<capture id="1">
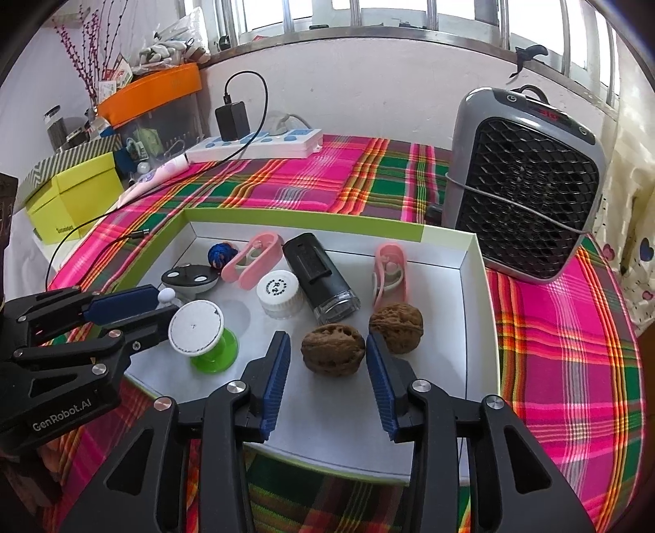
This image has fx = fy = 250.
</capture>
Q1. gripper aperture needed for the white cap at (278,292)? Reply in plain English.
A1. A grasp on the white cap at (278,292) requires a jaw opening of about 2.6 centimetres.

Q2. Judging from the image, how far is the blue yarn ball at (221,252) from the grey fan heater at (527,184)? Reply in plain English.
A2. Measured in 3D, the distance from the blue yarn ball at (221,252) to the grey fan heater at (527,184) is 21.7 centimetres.

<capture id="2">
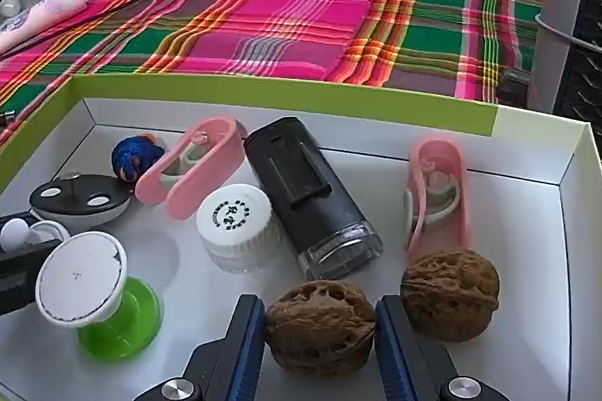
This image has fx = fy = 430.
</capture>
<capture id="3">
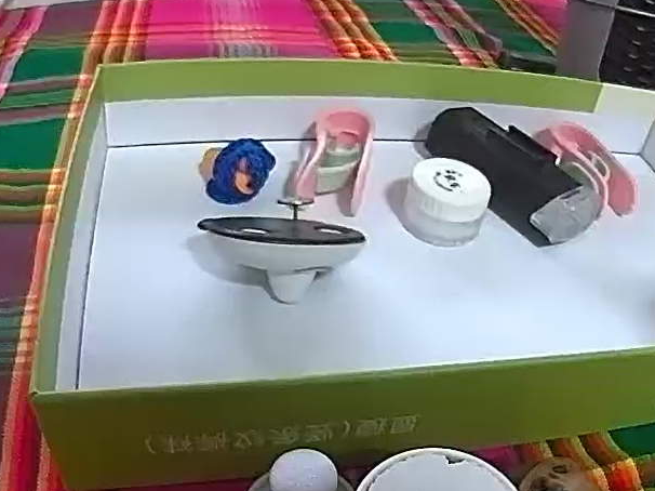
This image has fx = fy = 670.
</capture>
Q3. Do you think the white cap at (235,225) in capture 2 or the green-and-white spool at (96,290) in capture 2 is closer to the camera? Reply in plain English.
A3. For the white cap at (235,225) in capture 2 versus the green-and-white spool at (96,290) in capture 2, closer to the camera is the green-and-white spool.

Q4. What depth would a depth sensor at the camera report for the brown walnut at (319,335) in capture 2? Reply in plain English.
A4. The distance between the camera and the brown walnut at (319,335) in capture 2 comes out to 10.6 centimetres.

